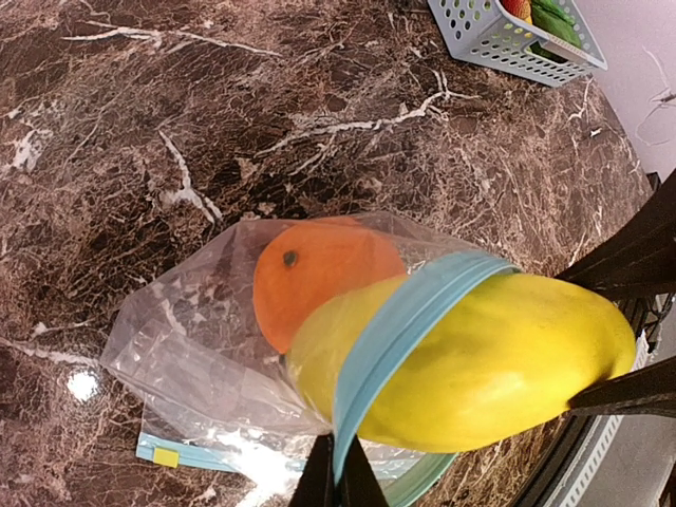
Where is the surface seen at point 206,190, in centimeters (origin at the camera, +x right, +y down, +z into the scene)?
(-7.4, -3.9, 20.8)

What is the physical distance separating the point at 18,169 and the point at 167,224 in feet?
0.368

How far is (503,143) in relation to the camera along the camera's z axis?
0.309 m

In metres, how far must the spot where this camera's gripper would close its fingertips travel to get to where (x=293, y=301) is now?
0.072

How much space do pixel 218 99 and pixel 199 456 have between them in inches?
8.78

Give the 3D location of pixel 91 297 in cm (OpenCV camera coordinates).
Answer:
(-13.5, 2.4, 17.5)

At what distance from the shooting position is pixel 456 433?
7.9cm

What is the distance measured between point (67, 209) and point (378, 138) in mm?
217

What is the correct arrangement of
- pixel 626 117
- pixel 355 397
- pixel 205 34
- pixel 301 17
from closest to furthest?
pixel 355 397, pixel 205 34, pixel 301 17, pixel 626 117

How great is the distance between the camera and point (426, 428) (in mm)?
80

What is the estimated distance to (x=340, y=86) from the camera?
0.254 meters

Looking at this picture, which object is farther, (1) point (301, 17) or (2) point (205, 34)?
(1) point (301, 17)

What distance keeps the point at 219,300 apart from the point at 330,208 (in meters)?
0.091

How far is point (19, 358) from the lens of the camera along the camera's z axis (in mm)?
152

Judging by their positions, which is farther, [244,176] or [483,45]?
[483,45]

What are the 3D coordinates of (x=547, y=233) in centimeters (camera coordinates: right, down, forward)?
(21.5, -2.1, 31.1)

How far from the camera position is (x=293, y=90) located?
0.239 metres

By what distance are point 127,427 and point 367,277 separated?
0.160m

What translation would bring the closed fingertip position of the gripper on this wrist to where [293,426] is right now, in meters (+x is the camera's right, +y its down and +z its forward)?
(-0.024, 0.048, 0.107)

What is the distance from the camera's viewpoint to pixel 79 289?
0.173m

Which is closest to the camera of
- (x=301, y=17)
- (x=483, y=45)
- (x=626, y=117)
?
(x=301, y=17)

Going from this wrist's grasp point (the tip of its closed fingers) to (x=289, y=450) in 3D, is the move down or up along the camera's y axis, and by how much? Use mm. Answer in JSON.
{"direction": "down", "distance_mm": 64}

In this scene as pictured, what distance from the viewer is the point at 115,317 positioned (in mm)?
178

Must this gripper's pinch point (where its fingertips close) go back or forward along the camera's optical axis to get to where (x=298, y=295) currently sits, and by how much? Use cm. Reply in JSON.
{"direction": "forward", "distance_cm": 6.0}

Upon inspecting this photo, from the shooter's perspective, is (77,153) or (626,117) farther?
(626,117)

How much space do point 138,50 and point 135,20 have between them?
3.2 cm

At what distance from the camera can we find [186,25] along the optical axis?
0.219m
